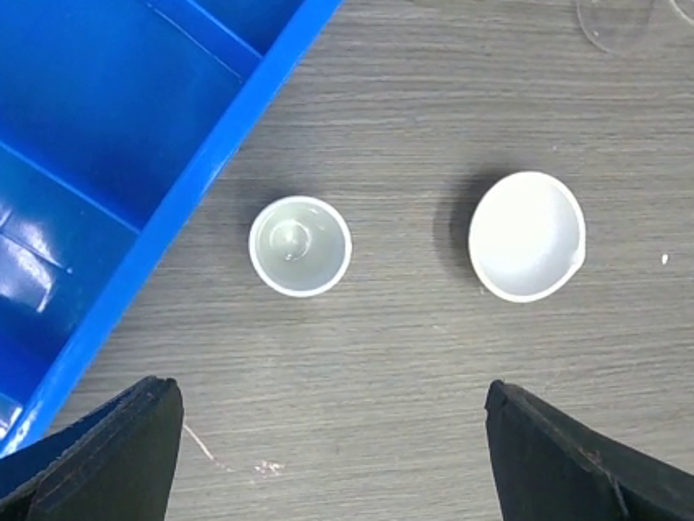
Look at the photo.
Operator: What is the Euclidean distance between the point at column 137, row 474 and the point at column 451, row 224?
(a) 47 cm (b) 25 cm
Robot: b
Operator: What is the Euclidean distance between the point at column 494, row 81 and the point at column 691, row 341?
(a) 20 cm (b) 29 cm (c) 14 cm (d) 9 cm
Robot: a
Operator: What is the Euclidean distance between the point at column 556, row 170 and the point at column 543, row 429?
(a) 128 cm (b) 27 cm (c) 59 cm (d) 280 cm
Robot: b
Operator: Estimate how far from the lens the point at column 543, row 429 is.
(a) 19 cm (b) 11 cm
Robot: b
Operator: does the point at column 137, row 474 sit closer to the lens than the point at column 451, row 224 does
(a) No (b) Yes
Robot: b
Operator: depth of the point at column 494, row 81
(a) 337 cm (b) 157 cm (c) 73 cm (d) 34 cm
Robot: d
Operator: Which is further off, the point at column 556, row 170 or the point at column 571, row 488?
(a) the point at column 556, row 170 (b) the point at column 571, row 488
Robot: a
Operator: Depth reading at the point at column 691, row 341?
(a) 19 cm (b) 38 cm
Robot: b
